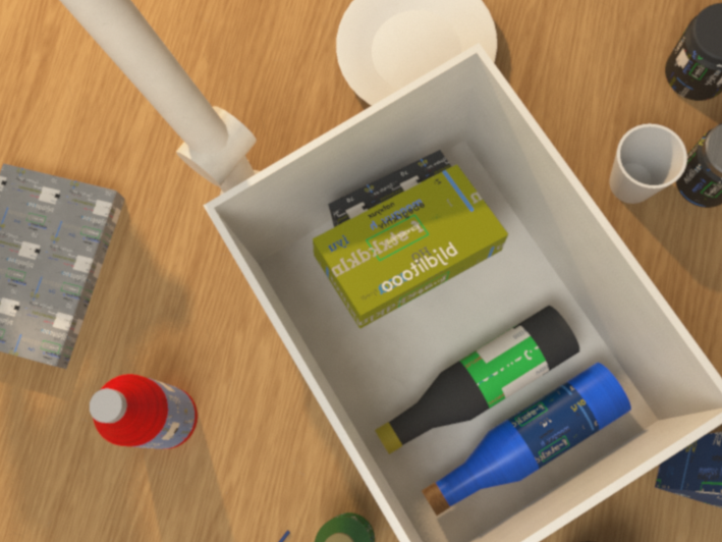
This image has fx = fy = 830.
the plate seen at x=408, y=32 camera depth = 102.7 centimeters.
pixel x=159, y=517 depth (from camera) = 91.8 centimeters.
spatial distance the cup seen at x=647, y=162 to the plate seen at x=408, y=32 = 32.8 centimeters.
